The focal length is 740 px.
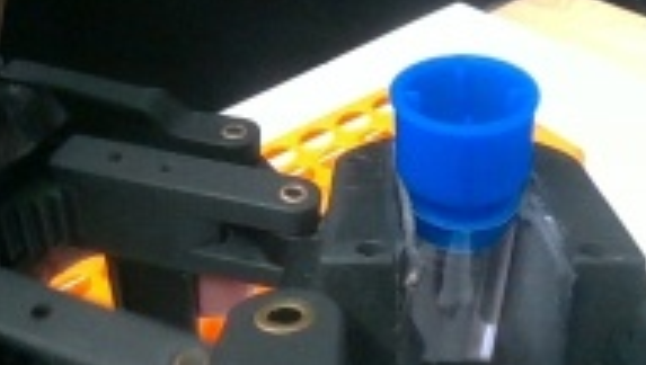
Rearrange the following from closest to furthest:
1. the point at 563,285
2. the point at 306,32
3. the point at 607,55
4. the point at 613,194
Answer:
the point at 563,285
the point at 613,194
the point at 607,55
the point at 306,32

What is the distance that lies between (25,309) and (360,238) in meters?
0.057

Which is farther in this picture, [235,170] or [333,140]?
[333,140]

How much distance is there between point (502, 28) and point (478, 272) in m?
0.476

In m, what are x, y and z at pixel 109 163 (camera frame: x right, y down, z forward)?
(-0.038, -0.004, 0.136)

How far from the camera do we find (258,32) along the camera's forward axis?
1156 mm

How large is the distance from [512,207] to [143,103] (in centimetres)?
9.3

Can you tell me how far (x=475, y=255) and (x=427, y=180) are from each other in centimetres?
1.4

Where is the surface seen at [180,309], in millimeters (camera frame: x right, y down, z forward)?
(-28, 25, 150)

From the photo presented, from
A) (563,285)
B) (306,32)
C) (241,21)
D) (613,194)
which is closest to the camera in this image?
(563,285)

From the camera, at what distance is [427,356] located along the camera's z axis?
0.287 ft

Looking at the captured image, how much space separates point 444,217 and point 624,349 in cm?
2.1

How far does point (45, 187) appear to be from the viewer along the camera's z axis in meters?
0.136

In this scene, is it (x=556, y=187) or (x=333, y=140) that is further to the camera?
(x=333, y=140)

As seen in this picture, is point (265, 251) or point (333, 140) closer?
point (265, 251)

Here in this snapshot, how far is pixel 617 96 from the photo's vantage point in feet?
1.417

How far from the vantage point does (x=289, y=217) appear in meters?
0.129

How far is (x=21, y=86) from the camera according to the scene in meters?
0.145

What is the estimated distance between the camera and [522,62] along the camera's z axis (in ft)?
1.593

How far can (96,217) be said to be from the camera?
0.456 feet

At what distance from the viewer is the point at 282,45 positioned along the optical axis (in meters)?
1.197

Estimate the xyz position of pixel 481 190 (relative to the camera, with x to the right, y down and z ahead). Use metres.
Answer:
(0.015, 0.001, 0.069)
